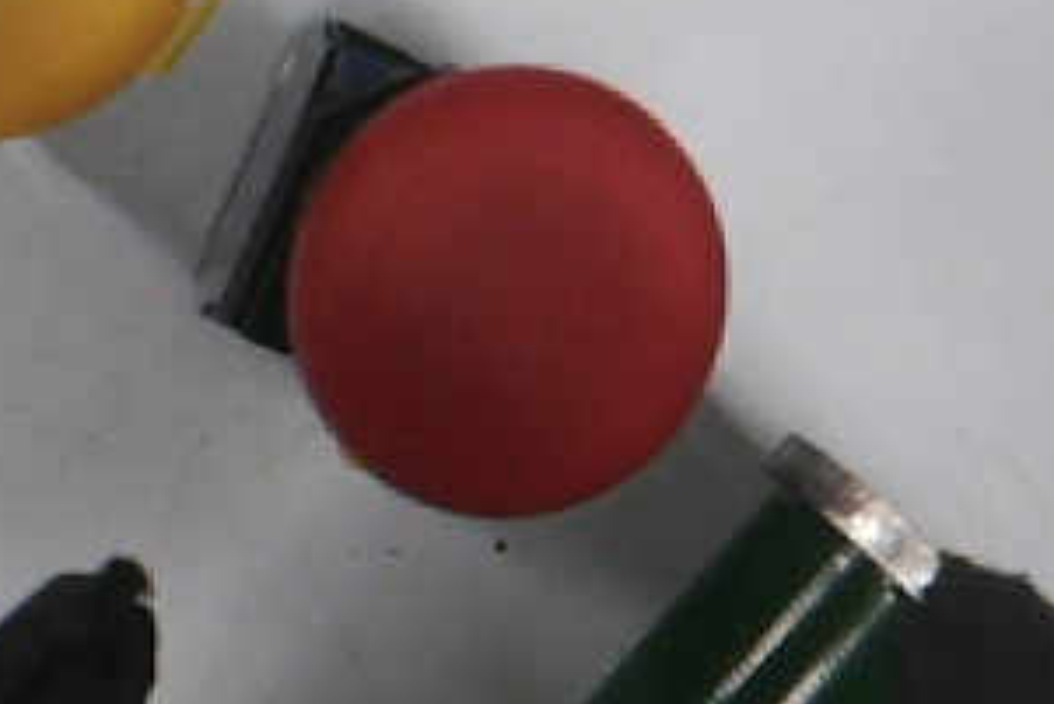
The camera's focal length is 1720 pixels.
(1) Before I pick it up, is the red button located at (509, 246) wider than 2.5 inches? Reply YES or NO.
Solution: NO
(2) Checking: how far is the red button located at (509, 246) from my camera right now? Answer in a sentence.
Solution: The photo places the red button located at (509, 246) at a depth of 5.7 inches.
